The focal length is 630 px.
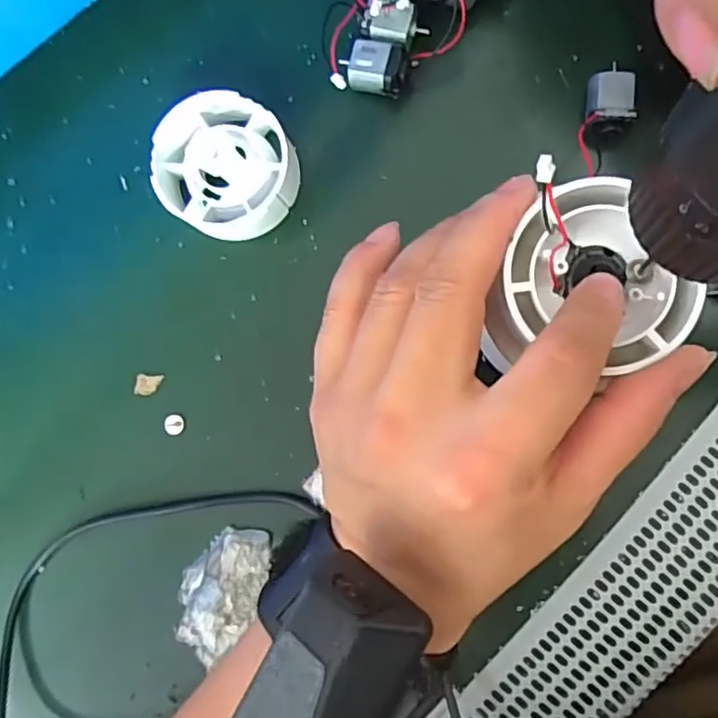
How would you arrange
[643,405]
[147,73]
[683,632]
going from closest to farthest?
[643,405] → [683,632] → [147,73]

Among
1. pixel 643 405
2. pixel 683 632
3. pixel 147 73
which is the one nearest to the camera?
pixel 643 405

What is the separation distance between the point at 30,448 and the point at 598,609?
24.3cm

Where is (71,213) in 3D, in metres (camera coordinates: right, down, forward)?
(-0.123, -0.063, 0.280)

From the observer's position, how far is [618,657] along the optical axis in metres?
0.240

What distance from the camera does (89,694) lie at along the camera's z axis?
0.292 metres

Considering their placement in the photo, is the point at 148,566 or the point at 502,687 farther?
the point at 148,566

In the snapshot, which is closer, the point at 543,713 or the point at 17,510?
the point at 543,713

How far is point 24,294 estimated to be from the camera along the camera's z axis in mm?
283

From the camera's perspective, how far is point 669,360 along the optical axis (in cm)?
16.1

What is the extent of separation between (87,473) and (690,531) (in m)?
0.245

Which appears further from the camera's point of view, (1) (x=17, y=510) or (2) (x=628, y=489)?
(1) (x=17, y=510)

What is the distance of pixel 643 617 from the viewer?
23.9 cm

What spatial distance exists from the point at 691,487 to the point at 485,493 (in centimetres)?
13.9

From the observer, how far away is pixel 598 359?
0.483 feet

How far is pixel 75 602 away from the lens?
0.289 meters

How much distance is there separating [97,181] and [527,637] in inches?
10.16

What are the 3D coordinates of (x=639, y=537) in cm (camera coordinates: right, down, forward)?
(10.9, 6.9, 24.1)

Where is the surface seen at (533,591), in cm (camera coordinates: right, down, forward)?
(6.9, 9.1, 24.7)

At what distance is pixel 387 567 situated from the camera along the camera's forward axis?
182 millimetres

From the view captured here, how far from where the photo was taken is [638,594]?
239 millimetres

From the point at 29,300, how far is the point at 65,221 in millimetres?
37

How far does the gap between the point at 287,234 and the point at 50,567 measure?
6.76 inches
